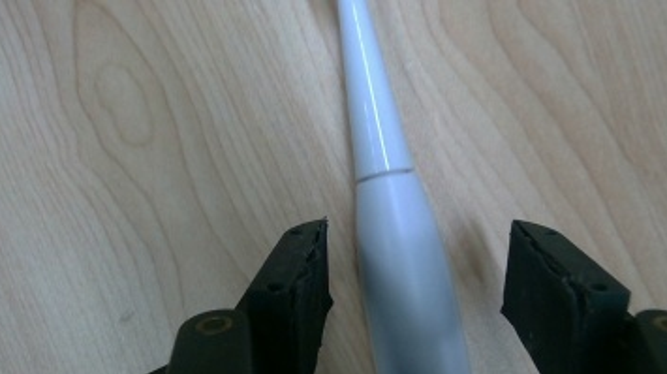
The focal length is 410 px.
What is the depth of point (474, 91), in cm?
12.4
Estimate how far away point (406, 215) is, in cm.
11.1
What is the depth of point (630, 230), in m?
0.127
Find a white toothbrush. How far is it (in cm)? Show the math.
Position in the image: (401, 282)
Edge pixels: (356, 236), (435, 220)
Apparent size = √((435 − 356)² + (236 − 220)²) = 81 px
Real size ≈ 2.3 cm
Distance = focal length × real size ÷ apparent size = 410 × 2.3 ÷ 81 = 11.6 cm
